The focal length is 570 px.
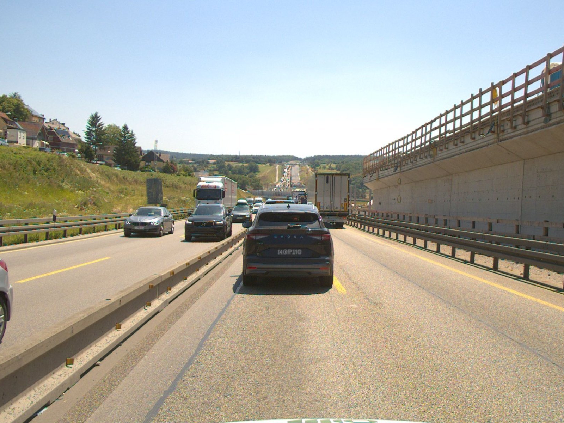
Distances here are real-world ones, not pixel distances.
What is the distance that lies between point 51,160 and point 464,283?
7672cm

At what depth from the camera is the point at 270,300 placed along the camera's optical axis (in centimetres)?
972

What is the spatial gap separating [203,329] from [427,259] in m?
11.8

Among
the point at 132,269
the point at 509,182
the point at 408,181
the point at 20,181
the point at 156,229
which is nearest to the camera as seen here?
the point at 132,269

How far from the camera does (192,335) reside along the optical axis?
6830 millimetres

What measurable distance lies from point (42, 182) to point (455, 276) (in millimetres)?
61492

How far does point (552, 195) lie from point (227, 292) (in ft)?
48.1

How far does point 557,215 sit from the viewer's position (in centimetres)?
1984

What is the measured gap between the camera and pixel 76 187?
7568 cm

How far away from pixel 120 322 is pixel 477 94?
72.6ft

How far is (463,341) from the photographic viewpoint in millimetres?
6730

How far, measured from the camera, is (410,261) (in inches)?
668

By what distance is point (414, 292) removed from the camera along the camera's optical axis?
1071 cm

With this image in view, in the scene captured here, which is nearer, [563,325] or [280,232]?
[563,325]

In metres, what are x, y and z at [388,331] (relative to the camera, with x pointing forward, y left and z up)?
(7.25, -1.37, -1.46)

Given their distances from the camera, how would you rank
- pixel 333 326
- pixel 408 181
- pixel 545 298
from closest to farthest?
pixel 333 326, pixel 545 298, pixel 408 181

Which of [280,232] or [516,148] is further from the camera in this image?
[516,148]

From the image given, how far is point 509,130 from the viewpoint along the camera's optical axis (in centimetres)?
2158

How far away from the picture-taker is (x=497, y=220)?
21.3 metres

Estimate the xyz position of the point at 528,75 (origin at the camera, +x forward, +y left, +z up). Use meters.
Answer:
(19.68, -8.66, 4.55)

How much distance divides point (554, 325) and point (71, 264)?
39.5 ft

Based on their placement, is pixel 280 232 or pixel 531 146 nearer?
pixel 280 232

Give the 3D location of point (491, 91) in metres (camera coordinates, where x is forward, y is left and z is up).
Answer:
(22.93, -8.57, 4.66)
